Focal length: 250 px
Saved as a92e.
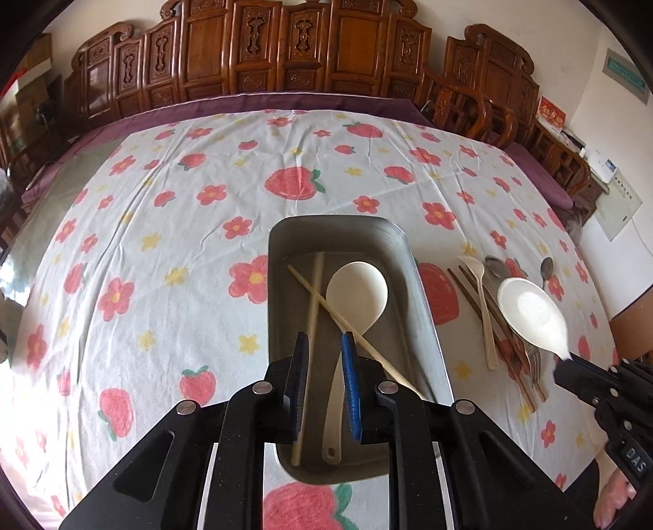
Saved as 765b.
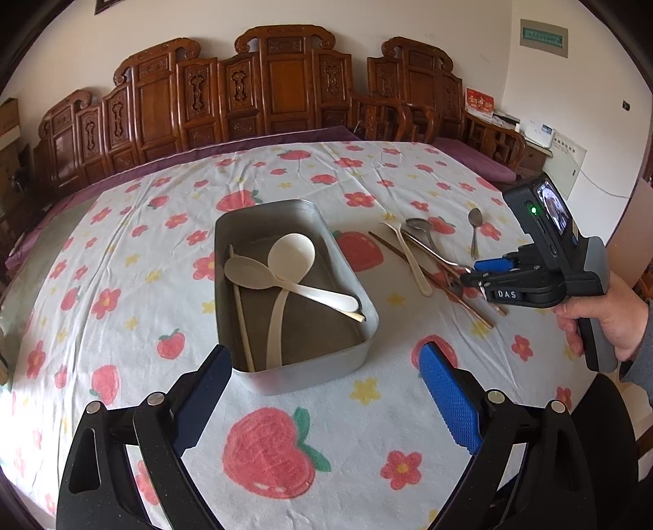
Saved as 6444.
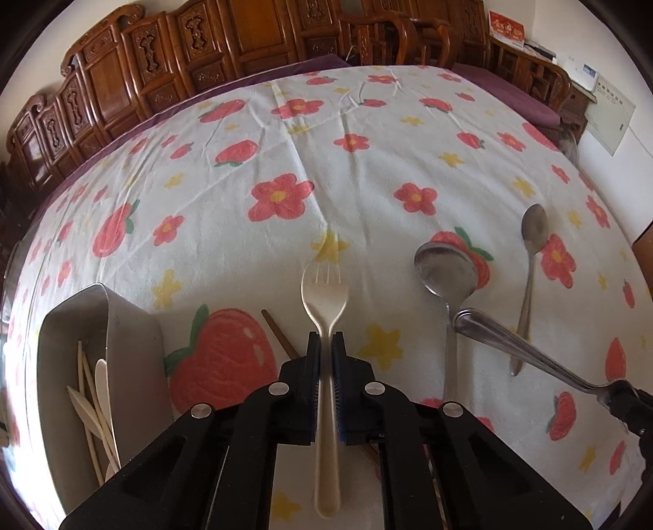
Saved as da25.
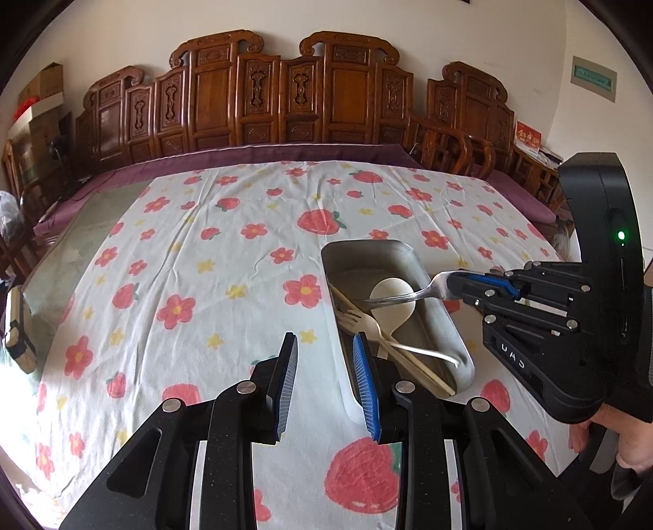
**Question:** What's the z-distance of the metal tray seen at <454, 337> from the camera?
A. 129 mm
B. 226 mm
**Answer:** B.

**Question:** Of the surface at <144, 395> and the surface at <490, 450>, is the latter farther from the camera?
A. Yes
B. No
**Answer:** B.

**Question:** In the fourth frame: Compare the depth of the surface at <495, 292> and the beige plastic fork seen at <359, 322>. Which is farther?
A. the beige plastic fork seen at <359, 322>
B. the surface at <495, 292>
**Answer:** A.

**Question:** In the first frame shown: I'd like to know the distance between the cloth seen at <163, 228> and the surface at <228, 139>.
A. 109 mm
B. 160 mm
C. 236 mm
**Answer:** C.

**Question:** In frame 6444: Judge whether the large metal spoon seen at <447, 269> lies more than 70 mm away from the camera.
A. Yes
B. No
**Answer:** A.

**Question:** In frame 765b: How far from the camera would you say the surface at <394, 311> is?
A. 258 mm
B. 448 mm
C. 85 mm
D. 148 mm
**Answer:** A.

